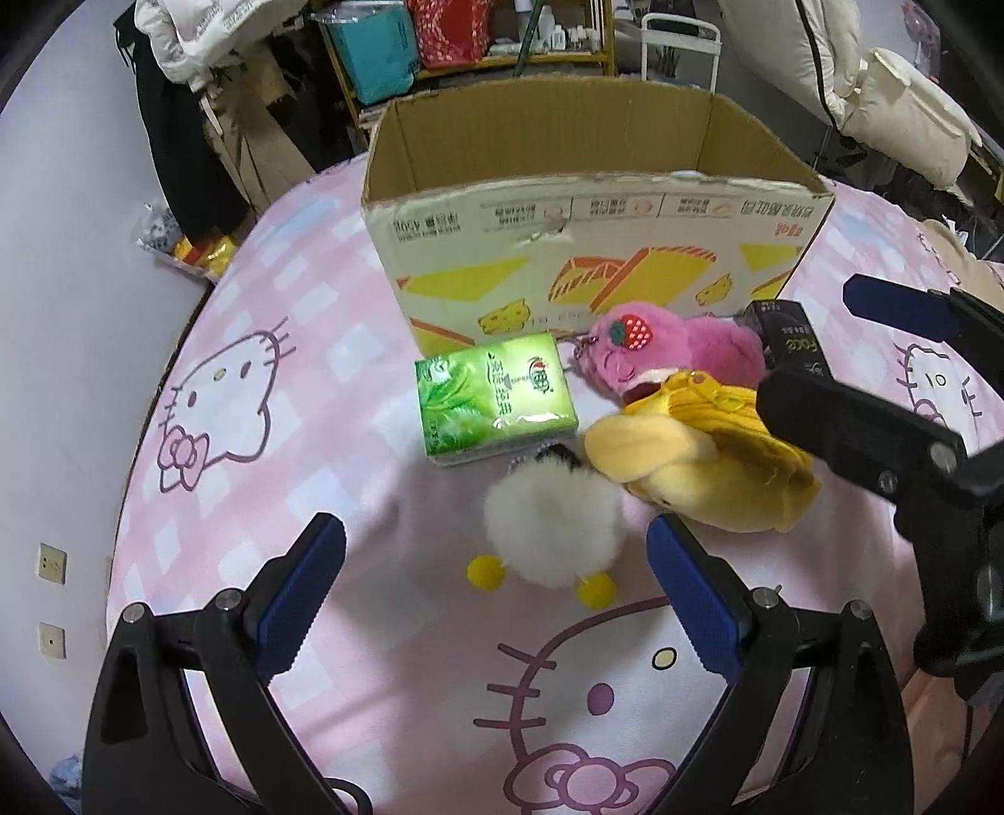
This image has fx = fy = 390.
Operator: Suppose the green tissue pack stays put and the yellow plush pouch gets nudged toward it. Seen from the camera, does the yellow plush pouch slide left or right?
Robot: left
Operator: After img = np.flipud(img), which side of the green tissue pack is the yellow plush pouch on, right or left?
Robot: right
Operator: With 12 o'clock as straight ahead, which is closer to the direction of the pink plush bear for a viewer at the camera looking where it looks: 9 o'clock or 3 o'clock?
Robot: 3 o'clock
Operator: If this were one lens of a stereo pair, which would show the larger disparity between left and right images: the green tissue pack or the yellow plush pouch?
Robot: the yellow plush pouch
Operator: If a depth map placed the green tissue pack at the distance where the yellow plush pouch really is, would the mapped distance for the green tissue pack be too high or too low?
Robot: too low
